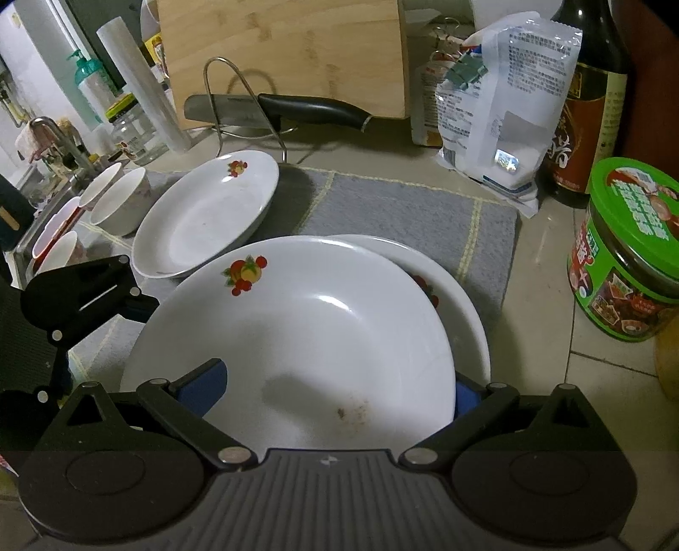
Prompt: What distance is the packet @ (501, 106) from the camera at, in centimetres?
Response: about 17.6 centimeters

Prompt: By how much does the camera's distance to the cutting board @ (280, 55) exceed its distance to point (295, 396), in centimetres?
Response: about 10.1 centimeters

Prompt: What depth would a depth sensor at the camera report for point (449, 202), in centimetres?
Response: about 23.8 centimeters

Prompt: What's the camera depth reading for the white fruit-print plate @ (297, 339), in centimetres?
Response: about 17.1 centimeters

Prompt: Is it the knife @ (306, 108) or point (509, 274) that's farther from the camera?
Response: the knife @ (306, 108)

Prompt: I'd like the distance from the camera to the grey mat @ (403, 212). [centimetres]
Response: about 24.7 centimeters

Prompt: At what distance from the camera does point (242, 223) appear, in centimetres?
Response: about 29.6 centimeters

Prompt: Estimate, in the real 3D scene, the distance from the white fruit-print plate @ (297, 339) to the cutting board @ (280, 55). [centimetres]
Response: about 28.4 centimeters

